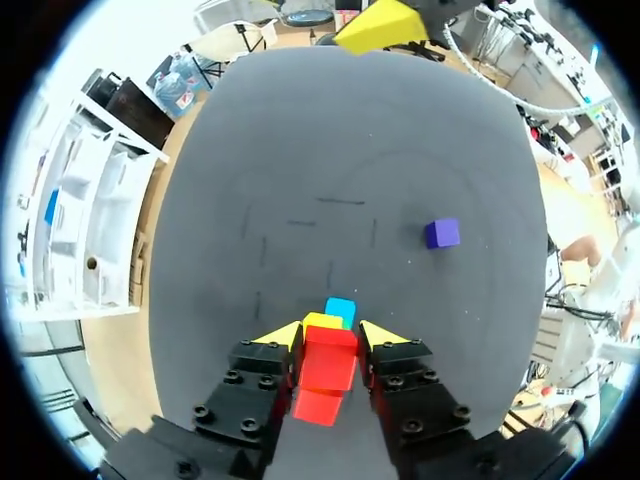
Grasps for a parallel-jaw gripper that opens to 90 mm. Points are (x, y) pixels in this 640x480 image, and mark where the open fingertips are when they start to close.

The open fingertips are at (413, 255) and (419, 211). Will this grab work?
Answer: No

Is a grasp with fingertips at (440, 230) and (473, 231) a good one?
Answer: No

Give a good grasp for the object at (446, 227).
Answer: [[436, 259], [439, 215]]

